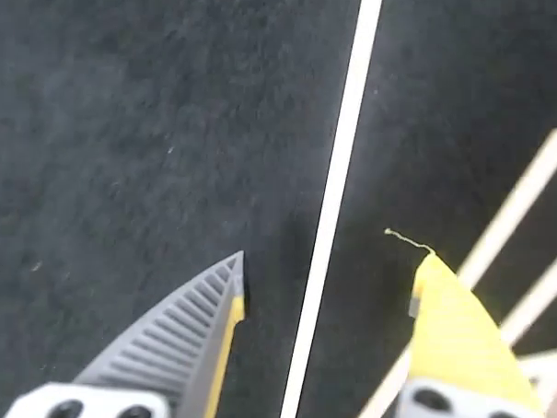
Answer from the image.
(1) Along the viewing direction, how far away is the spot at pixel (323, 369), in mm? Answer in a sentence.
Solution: The distance from the camera to the spot at pixel (323, 369) is 161mm.
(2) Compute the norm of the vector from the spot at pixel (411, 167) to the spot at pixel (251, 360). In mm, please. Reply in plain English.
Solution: Straight-line distance, the spot at pixel (411, 167) to the spot at pixel (251, 360): 91mm.
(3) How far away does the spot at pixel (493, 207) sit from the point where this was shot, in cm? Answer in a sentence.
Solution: The spot at pixel (493, 207) is at a depth of 14.9cm.
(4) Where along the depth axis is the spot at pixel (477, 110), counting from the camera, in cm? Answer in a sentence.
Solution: Relative to the camera, the spot at pixel (477, 110) sits at a depth of 14.0cm.
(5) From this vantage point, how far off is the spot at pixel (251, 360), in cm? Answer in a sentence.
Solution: The spot at pixel (251, 360) sits 15.8cm from the camera.
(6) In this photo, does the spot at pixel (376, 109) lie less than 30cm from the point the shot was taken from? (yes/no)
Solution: yes
